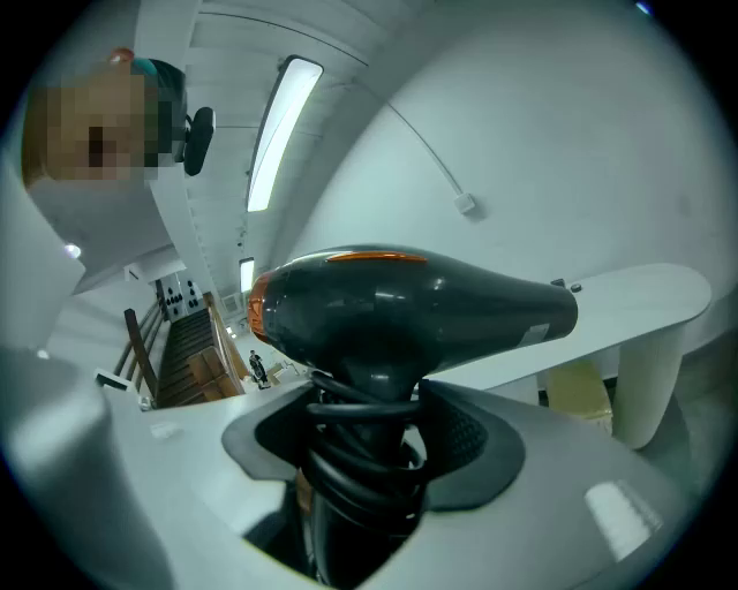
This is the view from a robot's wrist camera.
<question>what is distance of the dryer seen at x=416, y=309 to the camera
Write numbers in words.</question>
<answer>eighty-one millimetres</answer>
<question>Depth reading at the spot at x=305, y=250? Write numbers in words.</question>
<answer>two thousand eighteen millimetres</answer>
<question>In this photo, does the spot at x=324, y=277 lie less than 200 millimetres from the point the shot was taken from? Write 1 for yes and 0 for no.</question>
<answer>1</answer>
<question>what depth is the spot at x=311, y=140 at
Write numbers in words.</question>
<answer>one thousand two hundred fourteen millimetres</answer>
<question>Give me the direct distance from the dryer seen at x=416, y=309 to the spot at x=305, y=250. Write numbers in words.</question>
<answer>two thousand one hundred fifty-seven millimetres</answer>
<question>What's the distance from my viewpoint to the spot at x=305, y=391? Write numbers in words.</question>
<answer>eighty-three millimetres</answer>
